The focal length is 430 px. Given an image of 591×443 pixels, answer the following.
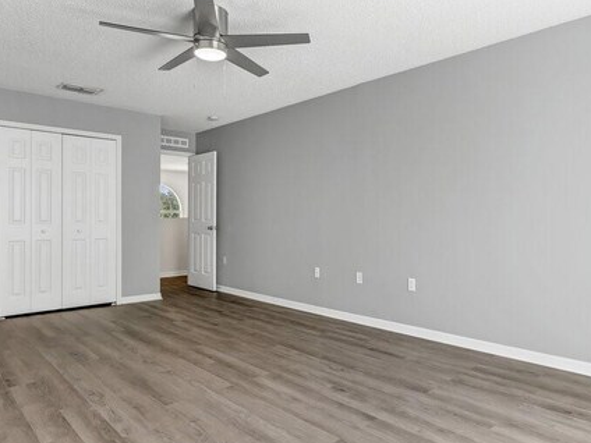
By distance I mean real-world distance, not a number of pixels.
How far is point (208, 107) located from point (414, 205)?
3.14 m

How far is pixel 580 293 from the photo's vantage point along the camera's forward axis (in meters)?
3.25

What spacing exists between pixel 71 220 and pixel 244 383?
12.3 ft

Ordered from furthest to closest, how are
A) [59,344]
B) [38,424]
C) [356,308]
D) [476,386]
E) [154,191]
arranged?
[154,191] → [356,308] → [59,344] → [476,386] → [38,424]

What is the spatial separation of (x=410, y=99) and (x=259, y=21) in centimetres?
181

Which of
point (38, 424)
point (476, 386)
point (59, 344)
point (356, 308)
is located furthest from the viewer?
point (356, 308)

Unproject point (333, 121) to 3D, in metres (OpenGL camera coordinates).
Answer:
(0.46, 1.19, -5.20)

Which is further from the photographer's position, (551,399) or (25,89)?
(25,89)

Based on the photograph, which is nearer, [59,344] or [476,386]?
[476,386]

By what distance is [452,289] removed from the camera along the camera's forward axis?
4022mm

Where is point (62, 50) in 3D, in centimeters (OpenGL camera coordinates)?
(-209, 153, -397)

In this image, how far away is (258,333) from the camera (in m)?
4.39

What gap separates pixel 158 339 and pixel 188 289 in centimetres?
302

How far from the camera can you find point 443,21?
130 inches

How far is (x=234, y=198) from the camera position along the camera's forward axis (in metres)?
6.75

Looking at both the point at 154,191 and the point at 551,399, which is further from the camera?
the point at 154,191

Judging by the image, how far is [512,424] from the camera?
2429mm

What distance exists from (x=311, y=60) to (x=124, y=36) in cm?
164

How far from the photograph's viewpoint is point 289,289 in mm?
5777

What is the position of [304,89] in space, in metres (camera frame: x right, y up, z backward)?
(0.11, 1.54, -5.07)

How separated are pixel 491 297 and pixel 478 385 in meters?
0.98

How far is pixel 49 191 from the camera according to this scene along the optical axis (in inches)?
214

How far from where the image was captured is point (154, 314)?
5331 millimetres
